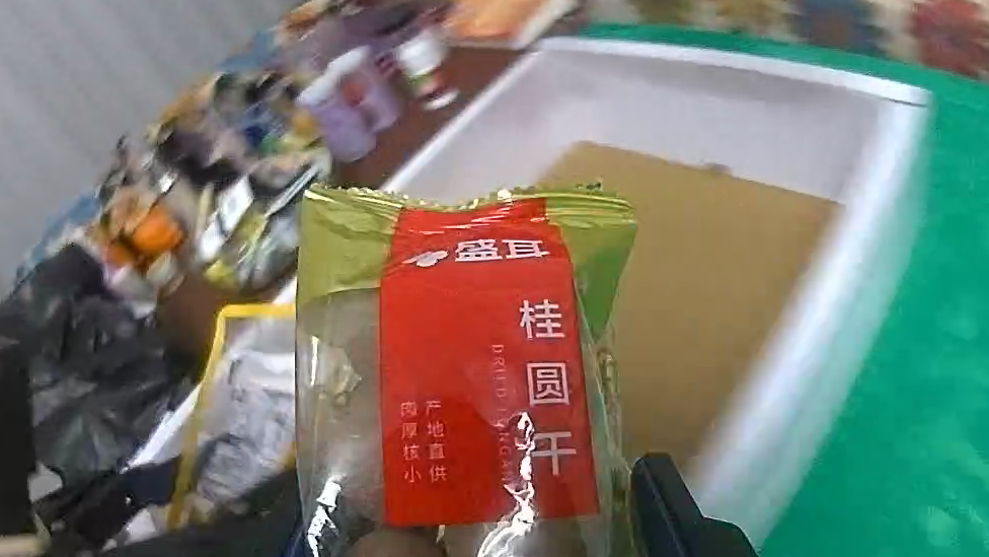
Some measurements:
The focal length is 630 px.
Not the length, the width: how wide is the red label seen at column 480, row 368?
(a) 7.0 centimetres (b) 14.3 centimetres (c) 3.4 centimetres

(c)

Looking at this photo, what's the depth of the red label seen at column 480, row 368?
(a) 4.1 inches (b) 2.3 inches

(a)

